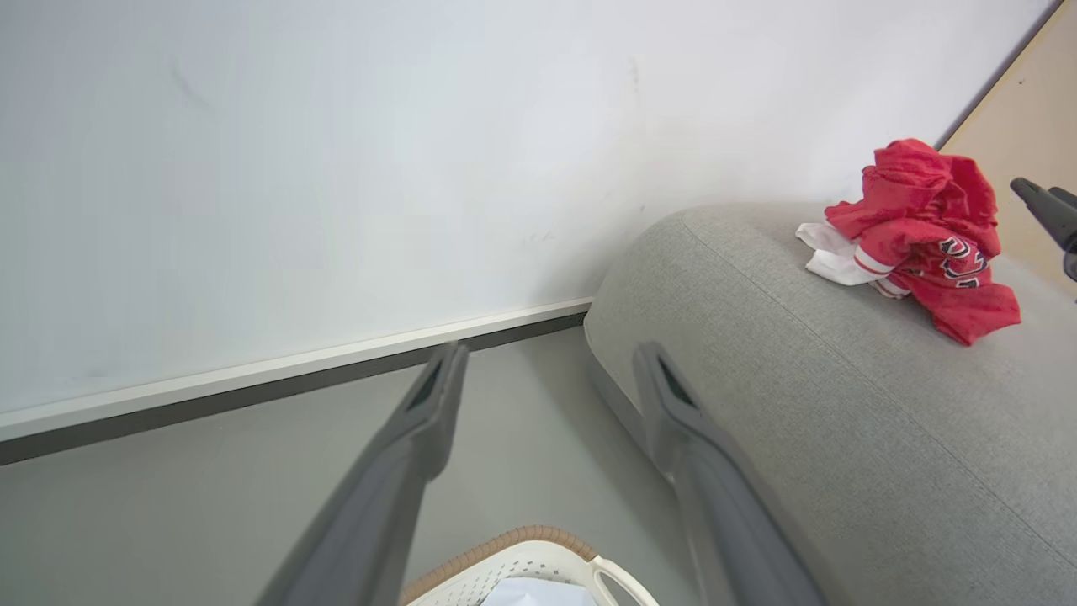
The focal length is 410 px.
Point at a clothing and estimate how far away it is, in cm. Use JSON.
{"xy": [916, 228], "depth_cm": 36.7}
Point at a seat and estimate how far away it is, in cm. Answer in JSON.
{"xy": [840, 404], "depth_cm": 36.7}
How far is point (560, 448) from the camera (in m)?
0.595
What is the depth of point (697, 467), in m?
0.070
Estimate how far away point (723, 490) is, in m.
0.064
